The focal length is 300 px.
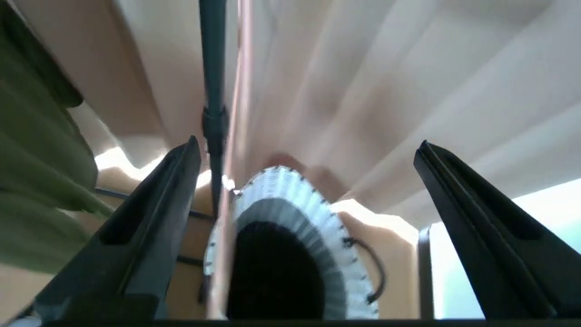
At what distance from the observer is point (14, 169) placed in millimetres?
325

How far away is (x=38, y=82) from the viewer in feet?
1.729

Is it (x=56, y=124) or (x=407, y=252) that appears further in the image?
(x=407, y=252)

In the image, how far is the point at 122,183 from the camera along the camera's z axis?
1.036 metres

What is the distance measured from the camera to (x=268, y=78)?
1.956 feet

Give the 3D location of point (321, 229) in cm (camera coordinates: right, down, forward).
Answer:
(9.2, 19.1, 86.6)

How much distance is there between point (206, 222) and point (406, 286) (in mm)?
803

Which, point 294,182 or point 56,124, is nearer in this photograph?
point 56,124

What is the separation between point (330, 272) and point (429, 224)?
554 millimetres

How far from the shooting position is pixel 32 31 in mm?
519

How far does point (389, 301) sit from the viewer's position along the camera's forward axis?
111.4 centimetres

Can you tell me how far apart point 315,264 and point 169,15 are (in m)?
0.803

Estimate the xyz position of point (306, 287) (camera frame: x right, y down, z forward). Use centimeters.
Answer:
(5.3, 41.0, 97.9)

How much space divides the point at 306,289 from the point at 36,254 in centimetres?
77.3

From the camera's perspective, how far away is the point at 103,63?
0.633m

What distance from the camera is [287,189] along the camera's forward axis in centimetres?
86.5

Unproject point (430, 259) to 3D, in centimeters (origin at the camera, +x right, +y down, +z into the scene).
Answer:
(54.3, 36.8, 113.8)

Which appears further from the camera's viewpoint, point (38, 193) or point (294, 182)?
point (294, 182)

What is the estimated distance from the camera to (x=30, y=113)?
45.2cm

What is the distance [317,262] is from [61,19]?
86.9cm

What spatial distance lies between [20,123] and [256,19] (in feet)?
1.254

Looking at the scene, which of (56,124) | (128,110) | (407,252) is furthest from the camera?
(407,252)

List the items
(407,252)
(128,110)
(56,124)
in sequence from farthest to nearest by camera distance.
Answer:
1. (407,252)
2. (128,110)
3. (56,124)
